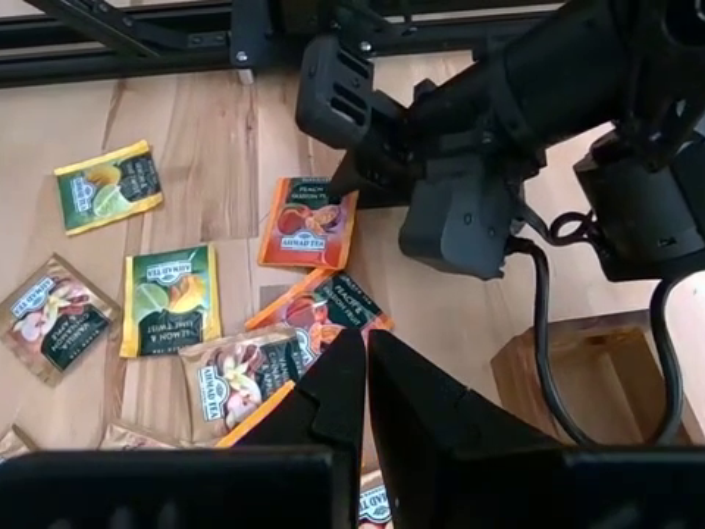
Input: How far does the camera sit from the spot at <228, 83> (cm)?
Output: 41.7 centimetres
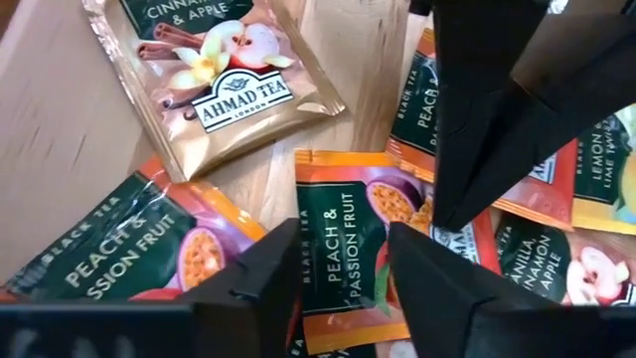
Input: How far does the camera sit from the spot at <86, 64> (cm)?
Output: 9.6 centimetres
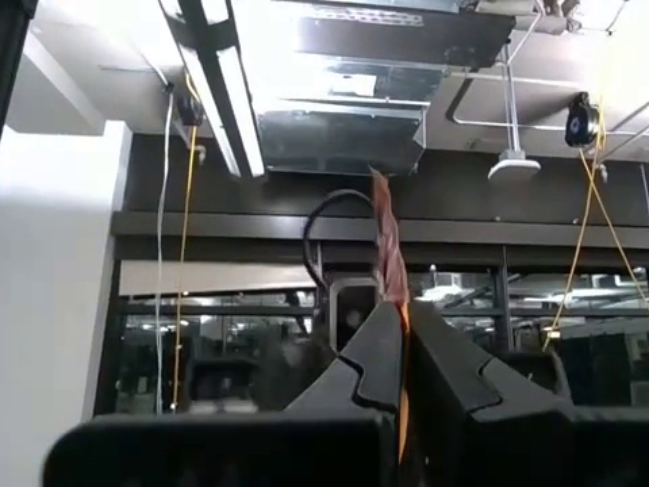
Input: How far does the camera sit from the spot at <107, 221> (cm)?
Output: 351.1 centimetres
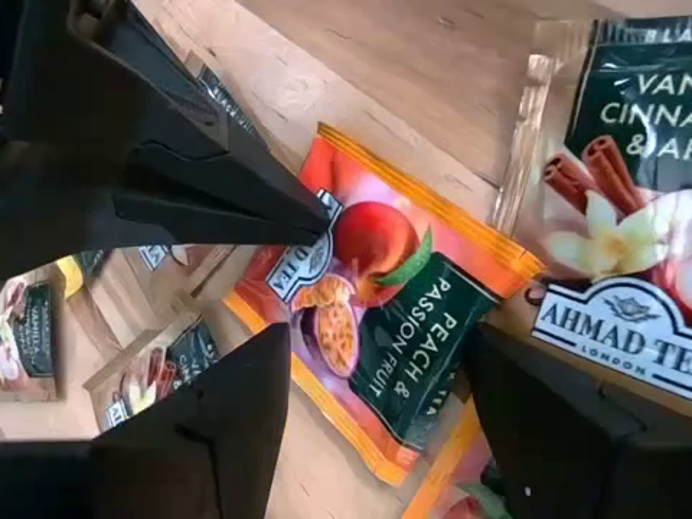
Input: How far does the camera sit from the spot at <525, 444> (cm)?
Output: 7.9 centimetres
